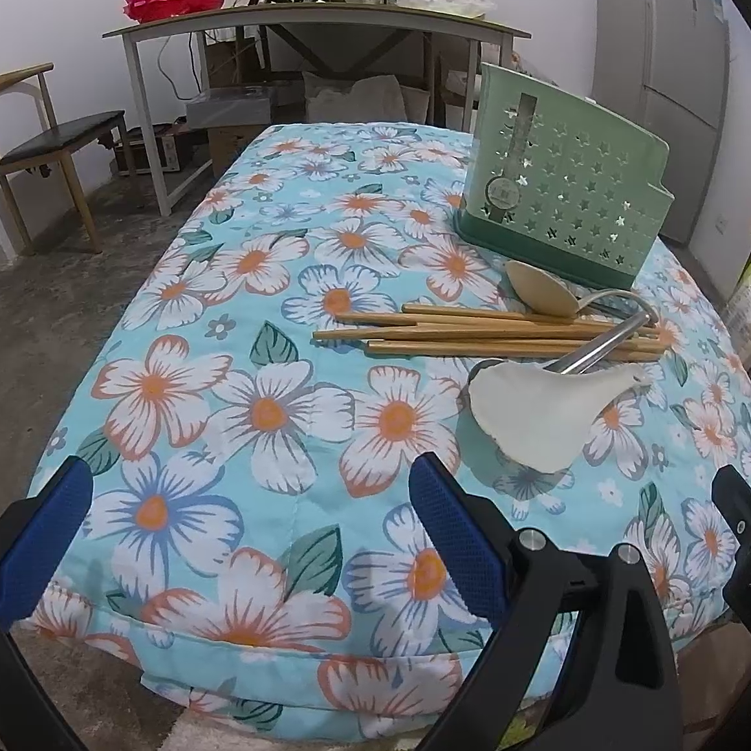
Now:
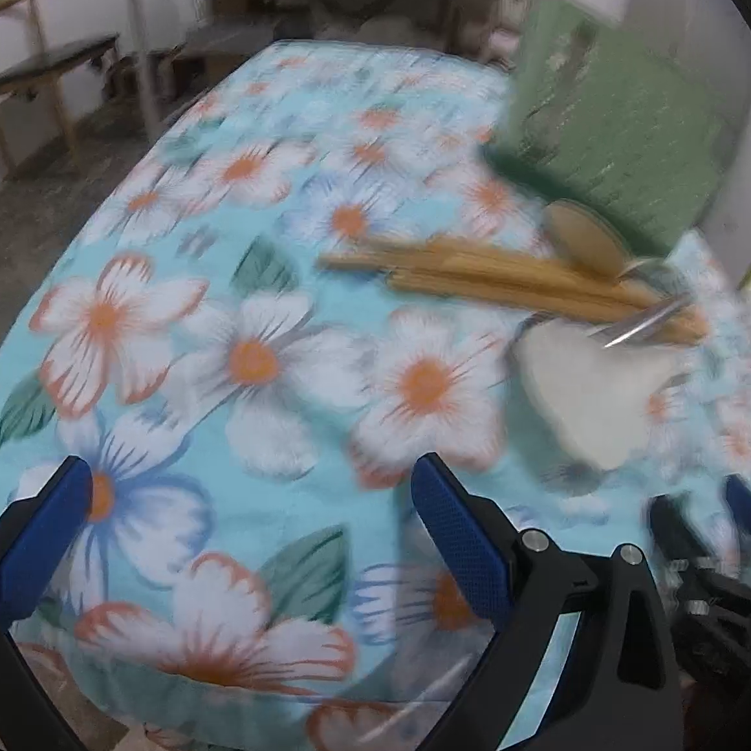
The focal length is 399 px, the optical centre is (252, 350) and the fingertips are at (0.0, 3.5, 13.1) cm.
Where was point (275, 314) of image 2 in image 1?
[282, 379]
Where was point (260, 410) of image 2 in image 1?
[273, 447]
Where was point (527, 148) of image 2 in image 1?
[488, 213]
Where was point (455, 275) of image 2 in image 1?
[420, 338]
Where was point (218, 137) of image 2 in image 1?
[229, 232]
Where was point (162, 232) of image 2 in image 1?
[191, 319]
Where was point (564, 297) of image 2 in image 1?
[512, 345]
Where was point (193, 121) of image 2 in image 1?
[206, 215]
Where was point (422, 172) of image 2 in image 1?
[397, 249]
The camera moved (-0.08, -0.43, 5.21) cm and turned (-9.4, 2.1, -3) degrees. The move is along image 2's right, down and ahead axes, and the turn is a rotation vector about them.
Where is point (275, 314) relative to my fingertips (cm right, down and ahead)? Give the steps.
Match in image 1: (282, 379)
Lens distortion: small
Corrected for the turn = (282, 379) rotated by (9.4, -2.1, 3) degrees = (267, 315)
Disparity in x = 267 − 275 = -8 px, too small to triangulate
Depth by eye ≈ 14.3 cm
Right of the camera = (x − centre x) × depth ÷ focal length = (275 − 252) × 14.3 ÷ 399 = 0.8 cm
Down from the camera = (y − centre y) × depth ÷ focal length = (314 − 350) × 14.3 ÷ 399 = -1.3 cm
Offset = (right, down, depth) − fingertips = (0.8, -1.3, 14.3) − (0.0, 3.5, 13.1) = (0.8, -4.8, 1.2) cm
Would closing now pinch that exact spot? no
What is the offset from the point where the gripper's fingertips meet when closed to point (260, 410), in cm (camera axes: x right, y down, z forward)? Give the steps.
Match in image 1: (273, 447)
Lens distortion: too large to triangulate
Depth by eye ≈ 12.4 cm
Right of the camera = (x − centre x) × depth ÷ focal length = (260 − 252) × 12.4 ÷ 399 = 0.2 cm
Down from the camera = (y − centre y) × depth ÷ focal length = (410 − 350) × 12.4 ÷ 399 = 1.9 cm
Offset = (right, down, depth) − fingertips = (0.2, 1.9, 12.4) − (0.0, 3.5, 13.1) = (0.2, -1.6, -0.7) cm
Would closing now pinch that exact spot? maybe
